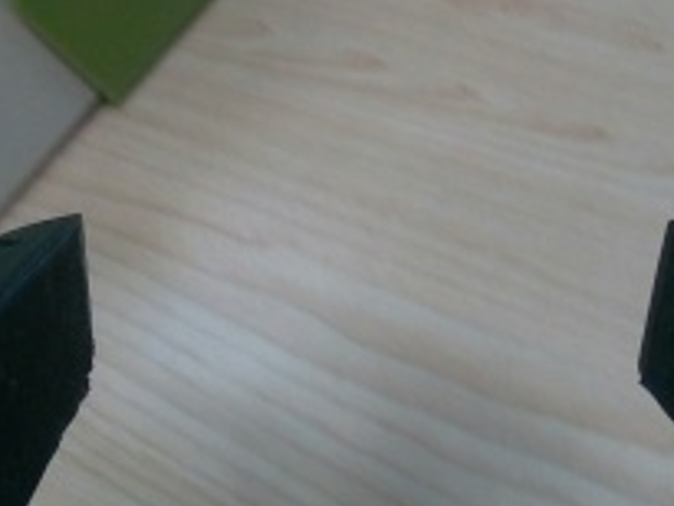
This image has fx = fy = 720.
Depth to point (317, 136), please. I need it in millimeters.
251 millimeters
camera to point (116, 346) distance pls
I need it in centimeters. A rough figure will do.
20 centimeters
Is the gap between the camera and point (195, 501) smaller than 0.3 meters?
yes
